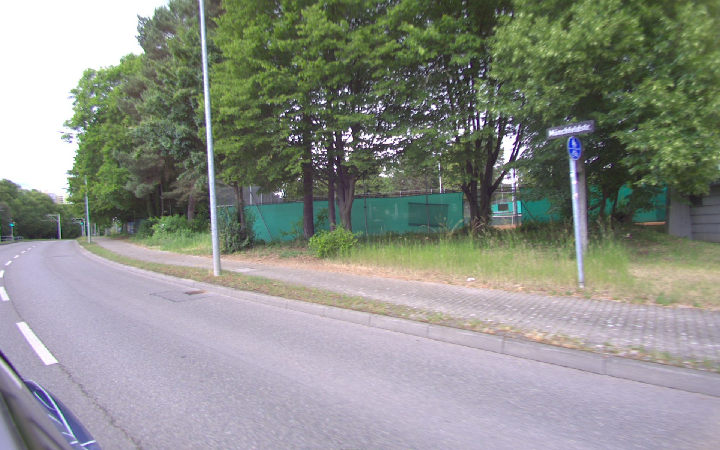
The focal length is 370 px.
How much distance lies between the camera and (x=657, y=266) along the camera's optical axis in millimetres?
7643

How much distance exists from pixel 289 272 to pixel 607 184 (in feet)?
34.6

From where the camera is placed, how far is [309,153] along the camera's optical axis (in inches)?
467

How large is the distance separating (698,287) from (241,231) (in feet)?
47.2

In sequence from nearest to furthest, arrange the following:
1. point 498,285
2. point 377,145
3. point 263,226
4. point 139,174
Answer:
point 498,285, point 377,145, point 263,226, point 139,174

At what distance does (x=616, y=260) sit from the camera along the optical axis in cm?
763

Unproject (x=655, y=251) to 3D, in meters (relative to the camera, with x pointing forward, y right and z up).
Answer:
(9.66, 7.78, -0.71)

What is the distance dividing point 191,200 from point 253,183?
19.1 meters

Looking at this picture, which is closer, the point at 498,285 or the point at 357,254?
the point at 498,285

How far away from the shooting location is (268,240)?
1853 cm

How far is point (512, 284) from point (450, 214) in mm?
11274

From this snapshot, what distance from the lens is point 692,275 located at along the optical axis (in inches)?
264

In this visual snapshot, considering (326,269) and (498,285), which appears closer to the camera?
(498,285)

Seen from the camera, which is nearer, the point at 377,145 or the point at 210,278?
the point at 210,278

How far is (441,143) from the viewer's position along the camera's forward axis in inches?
486

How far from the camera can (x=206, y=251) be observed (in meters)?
17.9

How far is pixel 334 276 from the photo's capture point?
9496 mm

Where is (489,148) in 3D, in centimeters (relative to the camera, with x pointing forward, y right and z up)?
(1409, 511, 274)

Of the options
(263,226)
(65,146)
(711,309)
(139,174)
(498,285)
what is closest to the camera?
(711,309)

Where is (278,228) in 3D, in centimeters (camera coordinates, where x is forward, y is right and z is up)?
(1855, -374, -23)

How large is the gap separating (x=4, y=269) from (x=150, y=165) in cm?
1169

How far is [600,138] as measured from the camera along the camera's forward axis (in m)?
7.73

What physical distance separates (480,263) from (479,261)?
35cm
